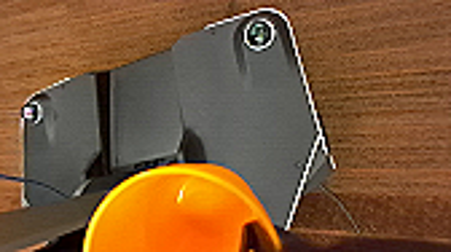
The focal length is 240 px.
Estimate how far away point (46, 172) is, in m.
0.53
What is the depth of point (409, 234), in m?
0.57
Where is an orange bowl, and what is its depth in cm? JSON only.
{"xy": [175, 210], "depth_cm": 15.0}
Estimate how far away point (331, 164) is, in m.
0.40
